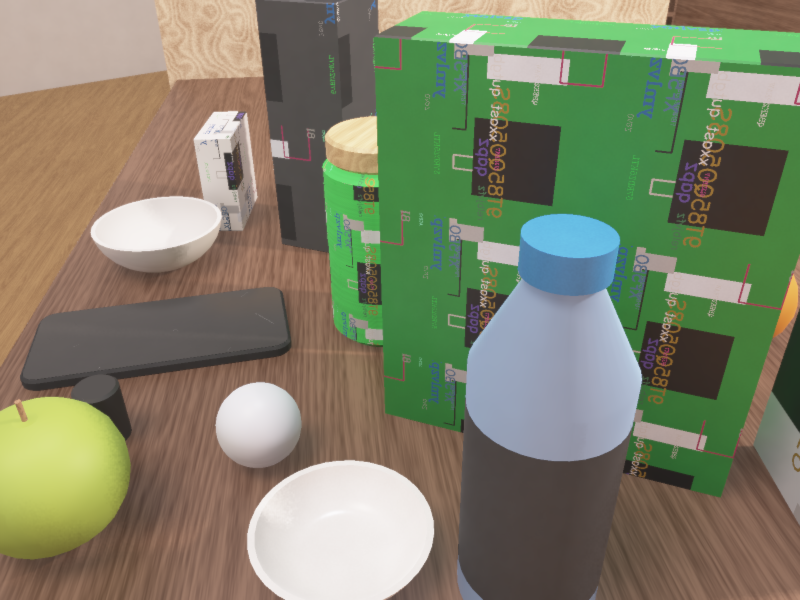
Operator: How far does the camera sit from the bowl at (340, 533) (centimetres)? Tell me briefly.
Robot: About 32.4 cm from the camera.
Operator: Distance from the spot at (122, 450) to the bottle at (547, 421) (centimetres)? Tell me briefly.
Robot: Just about 20.0 cm.
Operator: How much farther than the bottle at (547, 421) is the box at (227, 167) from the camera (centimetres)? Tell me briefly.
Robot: Roughly 34.6 cm.
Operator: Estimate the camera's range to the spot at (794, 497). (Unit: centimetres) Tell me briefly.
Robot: I'd estimate 33.4 cm.
